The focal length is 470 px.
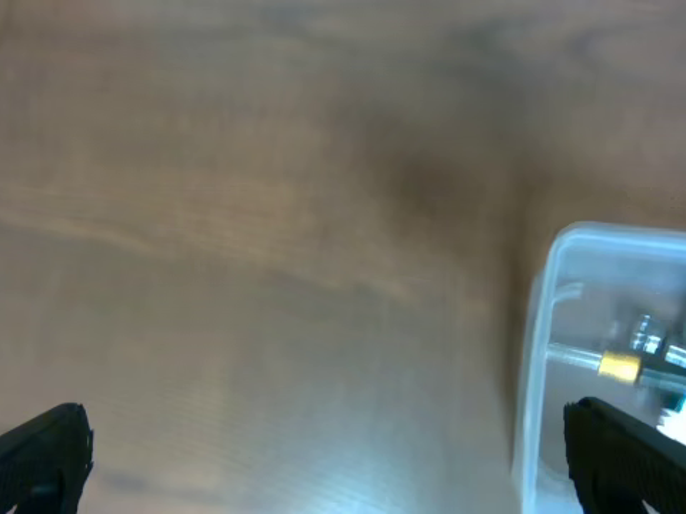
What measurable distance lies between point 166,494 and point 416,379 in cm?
22.3

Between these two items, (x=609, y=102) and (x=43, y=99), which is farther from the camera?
(x=43, y=99)

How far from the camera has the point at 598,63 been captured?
0.404m

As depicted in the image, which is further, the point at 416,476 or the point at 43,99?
the point at 43,99

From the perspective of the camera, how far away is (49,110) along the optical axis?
1.578 feet

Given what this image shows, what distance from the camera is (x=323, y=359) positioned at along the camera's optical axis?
380mm

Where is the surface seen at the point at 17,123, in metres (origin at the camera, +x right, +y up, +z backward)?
(-0.341, 0.140, -0.483)

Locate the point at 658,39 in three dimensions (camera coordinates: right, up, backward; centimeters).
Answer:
(27.5, 19.0, -40.1)

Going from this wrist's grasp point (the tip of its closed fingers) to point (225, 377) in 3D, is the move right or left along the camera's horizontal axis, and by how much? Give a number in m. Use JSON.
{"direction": "left", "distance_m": 0.098}

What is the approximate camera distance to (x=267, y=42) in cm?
46.1

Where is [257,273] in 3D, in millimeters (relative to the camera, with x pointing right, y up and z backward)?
(-74, -14, -405)

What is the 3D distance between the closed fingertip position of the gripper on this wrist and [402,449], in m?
0.288

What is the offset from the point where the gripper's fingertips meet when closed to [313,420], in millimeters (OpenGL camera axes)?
(-23, -97, -275)

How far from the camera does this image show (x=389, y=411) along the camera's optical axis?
363mm

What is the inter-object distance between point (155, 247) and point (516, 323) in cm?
32.1

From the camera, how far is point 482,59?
0.422m

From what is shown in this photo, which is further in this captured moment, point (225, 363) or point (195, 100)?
point (195, 100)

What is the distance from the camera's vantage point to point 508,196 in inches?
15.32

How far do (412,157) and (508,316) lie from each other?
0.157 m

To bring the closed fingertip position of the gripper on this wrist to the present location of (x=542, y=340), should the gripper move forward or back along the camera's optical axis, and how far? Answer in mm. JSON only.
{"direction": "forward", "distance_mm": 173}

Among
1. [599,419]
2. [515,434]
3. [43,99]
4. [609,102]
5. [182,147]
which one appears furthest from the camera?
[43,99]

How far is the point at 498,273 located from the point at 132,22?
0.455 meters

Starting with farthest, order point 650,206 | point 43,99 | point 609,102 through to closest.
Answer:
point 43,99 → point 609,102 → point 650,206

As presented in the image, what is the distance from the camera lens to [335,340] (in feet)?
1.255

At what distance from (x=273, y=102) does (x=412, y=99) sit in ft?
0.430

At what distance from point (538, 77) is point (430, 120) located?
0.333ft

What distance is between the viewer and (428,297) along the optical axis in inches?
14.93
